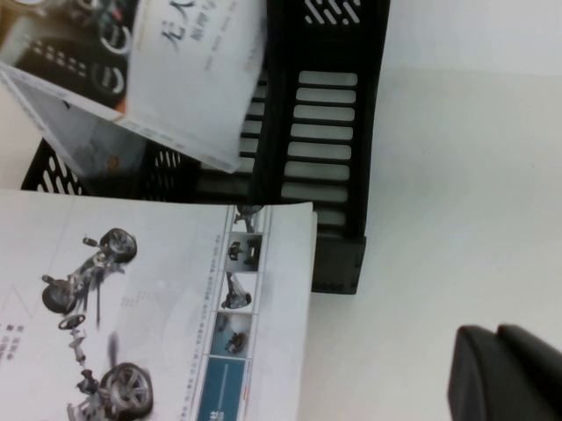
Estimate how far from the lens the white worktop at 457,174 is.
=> 49.6 cm
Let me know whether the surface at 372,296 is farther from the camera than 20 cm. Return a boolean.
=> true
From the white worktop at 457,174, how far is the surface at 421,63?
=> 14.1 cm
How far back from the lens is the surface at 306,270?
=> 31.4 cm
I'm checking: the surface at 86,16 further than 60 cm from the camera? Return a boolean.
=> false
